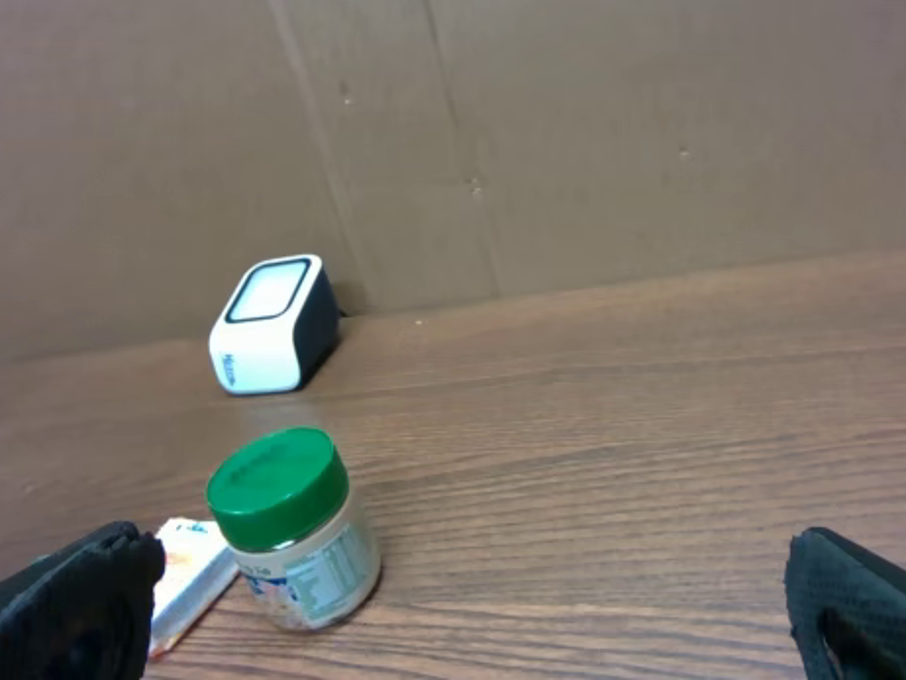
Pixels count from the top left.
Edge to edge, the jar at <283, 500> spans 6.1 centimeters.
